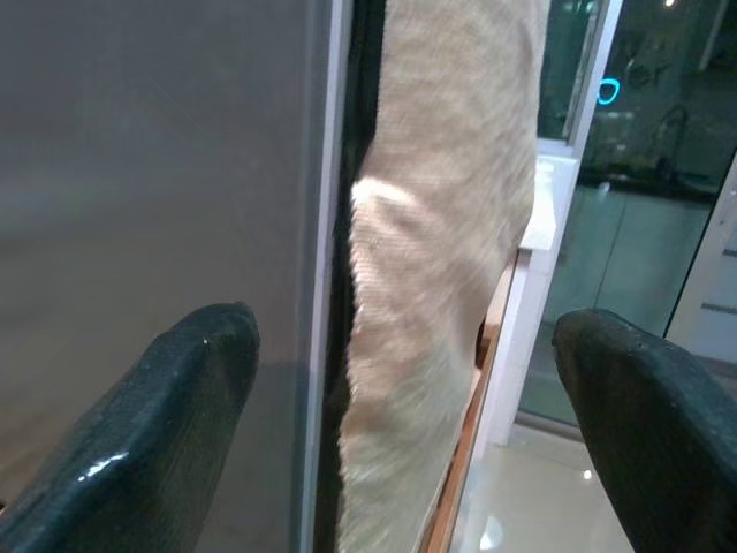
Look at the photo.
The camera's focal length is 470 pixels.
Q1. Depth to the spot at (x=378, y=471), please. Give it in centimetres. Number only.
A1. 19.9

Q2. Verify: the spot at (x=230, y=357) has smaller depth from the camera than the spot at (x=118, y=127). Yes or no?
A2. Yes

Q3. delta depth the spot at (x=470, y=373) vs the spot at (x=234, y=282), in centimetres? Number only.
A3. 10.7

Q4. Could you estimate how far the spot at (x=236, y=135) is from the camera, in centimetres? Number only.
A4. 16.7

